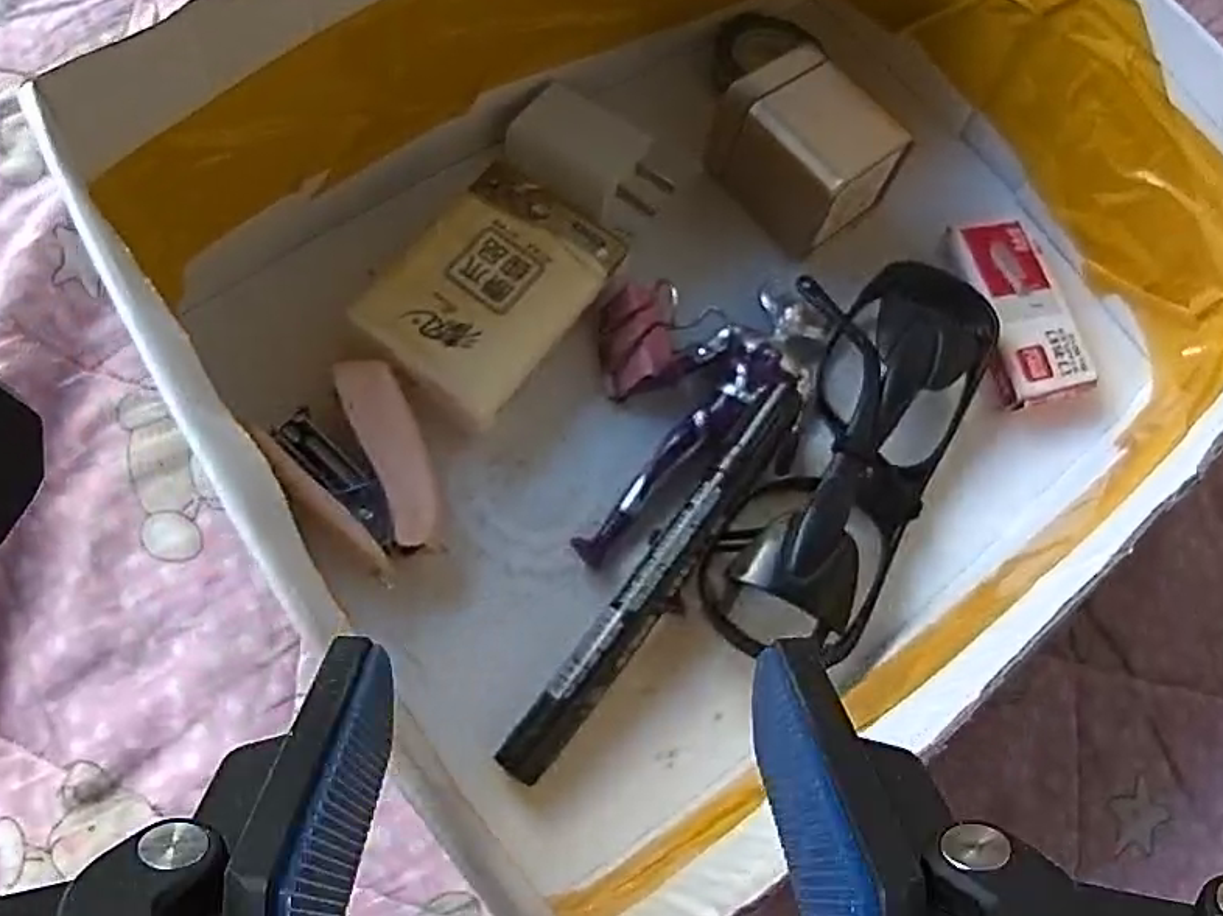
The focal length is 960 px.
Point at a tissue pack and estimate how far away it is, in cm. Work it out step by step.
Pixel: (481, 302)
Opposite edges: (428, 227), (555, 346)
Size in pixels = sqrt((555 - 428)^2 + (346 - 227)^2) = 174 px
Real size ≈ 5.4 cm
Distance = focal length * real size / size in pixels = 960 * 5.4 / 174 = 29.8 cm
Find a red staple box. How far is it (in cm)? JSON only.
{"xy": [1024, 314], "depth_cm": 31.1}
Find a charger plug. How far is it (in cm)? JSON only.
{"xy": [590, 151], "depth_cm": 31.8}
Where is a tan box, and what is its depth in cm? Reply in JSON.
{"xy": [809, 146], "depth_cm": 29.1}
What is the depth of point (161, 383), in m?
0.160
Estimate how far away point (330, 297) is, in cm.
30.7
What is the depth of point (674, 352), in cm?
30.0
